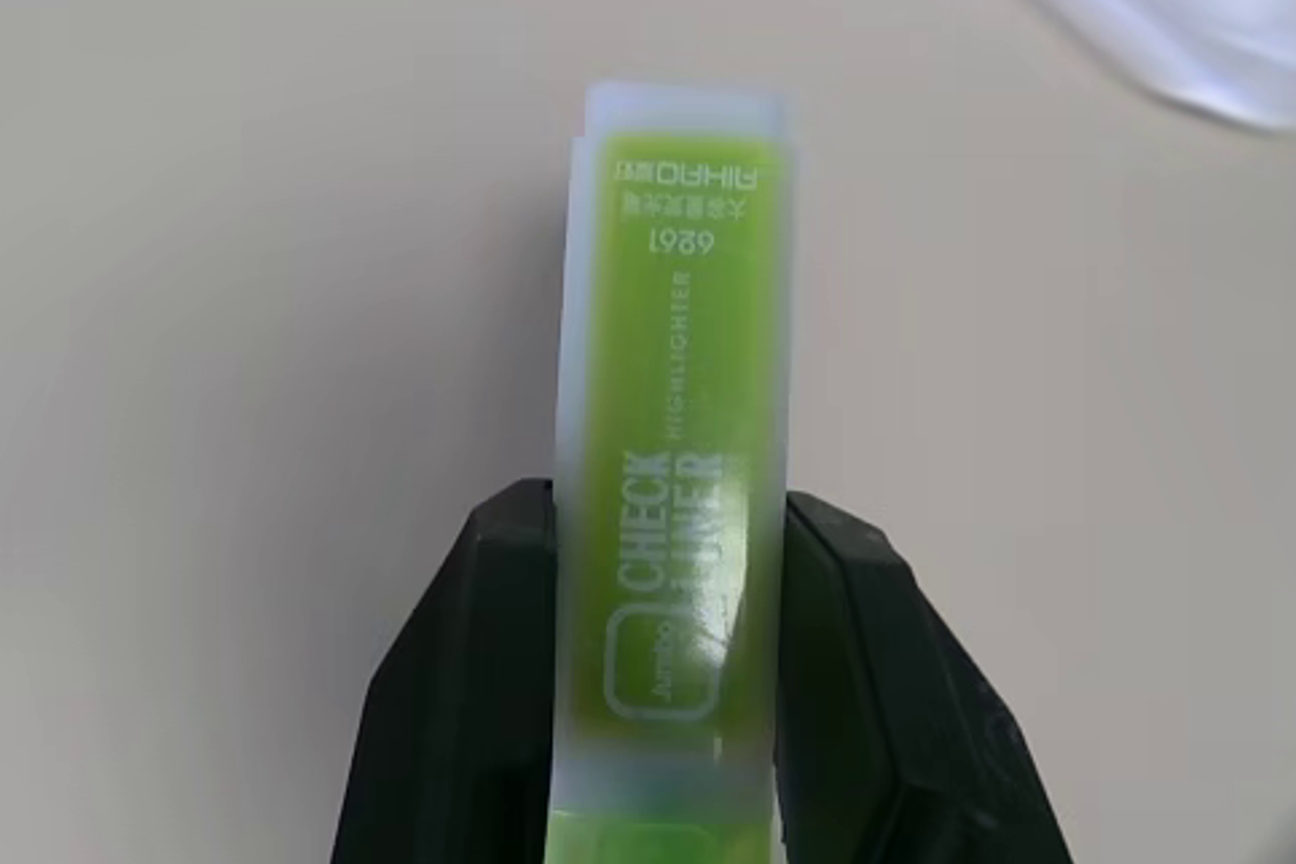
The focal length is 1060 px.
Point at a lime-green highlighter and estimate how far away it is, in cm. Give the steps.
Location: (672, 414)
Edge pixels: (557, 508), (780, 514)
Apparent size = sqrt((780 - 557)^2 + (514 - 508)^2) = 223 px
Actual size: about 2.3 cm
Depth = focal length * actual size / apparent size = 1060 * 2.3 / 223 = 10.9 cm
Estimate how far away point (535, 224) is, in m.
0.160
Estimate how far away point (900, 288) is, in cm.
16.1
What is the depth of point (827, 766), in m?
0.091
